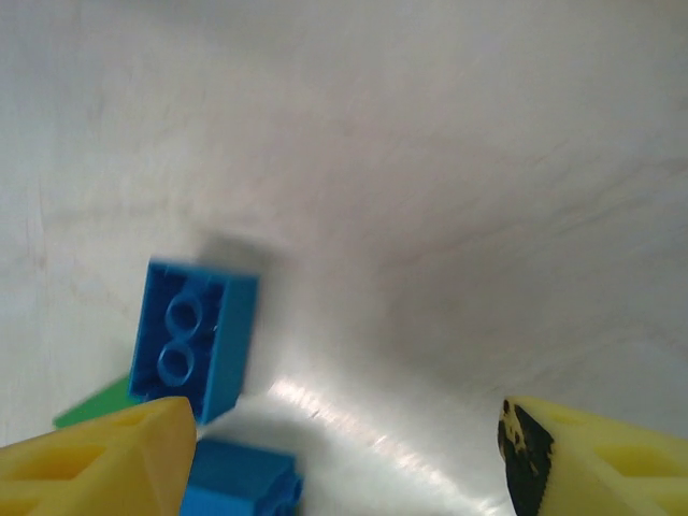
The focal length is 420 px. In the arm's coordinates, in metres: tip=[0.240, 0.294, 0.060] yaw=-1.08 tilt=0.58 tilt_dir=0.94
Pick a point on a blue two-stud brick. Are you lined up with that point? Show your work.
Blue two-stud brick: at (196, 338)
Spot straight below the gripper: (386, 374)
Offset right in the picture: about -0.059 m
Offset up in the picture: about 0.012 m
Picture right, in the arm's axes = (cos(yaw), sin(yaw)) = (cos(-1.08), sin(-1.08)) = (0.471, -0.882)
Picture up, in the arm's axes = (-sin(yaw), cos(yaw)) = (0.882, 0.471)
Move = offset right * picture right + offset up * picture up = -0.059 * (0.471, -0.882) + 0.012 * (0.882, 0.471) = (-0.017, 0.058) m
New position = tip + move = (0.240, 0.294) + (-0.017, 0.058) = (0.223, 0.352) m
Distance to move = sqrt((-0.017)^2 + 0.058^2) = 0.060 m
Lined up (within 0.02 m)? 0.060 >= 0.02, so no
